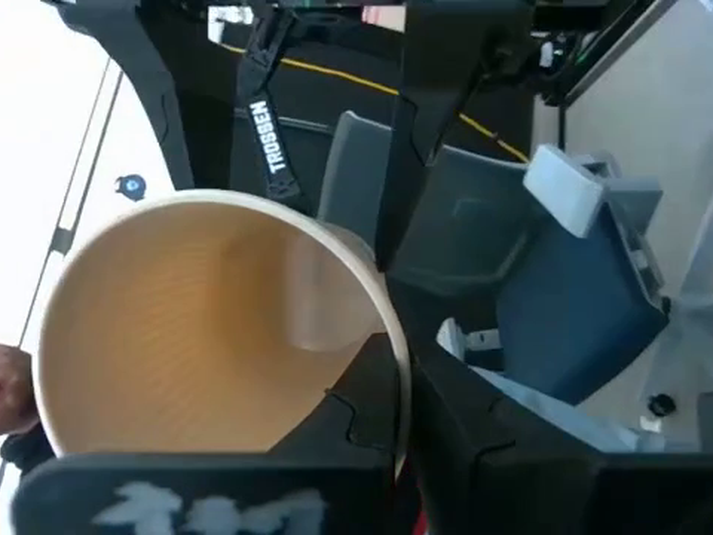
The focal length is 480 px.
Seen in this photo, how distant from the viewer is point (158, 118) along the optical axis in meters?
0.152

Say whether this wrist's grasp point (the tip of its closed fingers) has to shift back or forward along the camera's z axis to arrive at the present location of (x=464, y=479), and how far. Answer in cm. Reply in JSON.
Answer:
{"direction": "back", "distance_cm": 4.6}

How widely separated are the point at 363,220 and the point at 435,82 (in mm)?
1120

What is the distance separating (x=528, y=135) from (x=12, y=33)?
278.3 cm

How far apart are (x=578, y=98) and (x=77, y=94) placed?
2.534 metres

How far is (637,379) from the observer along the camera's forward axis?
4.788 ft

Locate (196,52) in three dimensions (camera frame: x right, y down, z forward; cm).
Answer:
(-5.4, -7.2, 16.1)

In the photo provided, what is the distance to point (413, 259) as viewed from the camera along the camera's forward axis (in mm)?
1390

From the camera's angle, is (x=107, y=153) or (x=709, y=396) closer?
(x=709, y=396)

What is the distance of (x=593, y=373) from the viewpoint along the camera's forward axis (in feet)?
3.326

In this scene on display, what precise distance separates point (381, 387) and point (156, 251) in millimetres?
68

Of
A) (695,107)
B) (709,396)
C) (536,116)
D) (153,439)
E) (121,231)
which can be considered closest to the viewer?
(121,231)

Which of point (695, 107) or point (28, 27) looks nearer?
point (695, 107)

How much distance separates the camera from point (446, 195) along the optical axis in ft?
4.052

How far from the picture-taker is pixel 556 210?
85.6 cm

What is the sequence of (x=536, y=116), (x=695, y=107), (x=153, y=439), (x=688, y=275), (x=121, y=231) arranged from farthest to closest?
(x=536, y=116), (x=695, y=107), (x=688, y=275), (x=153, y=439), (x=121, y=231)

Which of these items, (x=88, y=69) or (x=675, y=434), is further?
(x=88, y=69)

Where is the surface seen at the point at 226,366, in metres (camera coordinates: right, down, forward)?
(-0.041, 0.031, 0.151)

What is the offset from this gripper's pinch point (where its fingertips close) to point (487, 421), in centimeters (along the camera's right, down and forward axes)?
(0.9, 0.1, -4.4)

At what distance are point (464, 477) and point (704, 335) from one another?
1.524 m

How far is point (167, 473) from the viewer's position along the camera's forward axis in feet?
0.113

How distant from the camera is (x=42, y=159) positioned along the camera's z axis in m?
2.423

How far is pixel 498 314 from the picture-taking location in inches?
56.90

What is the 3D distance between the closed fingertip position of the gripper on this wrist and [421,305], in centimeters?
132.5

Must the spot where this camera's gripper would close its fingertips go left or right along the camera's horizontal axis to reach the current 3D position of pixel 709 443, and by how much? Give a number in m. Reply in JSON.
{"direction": "right", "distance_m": 0.209}

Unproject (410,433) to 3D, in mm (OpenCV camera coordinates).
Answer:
(10, 32, 92)

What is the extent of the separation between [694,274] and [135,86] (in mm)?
1463
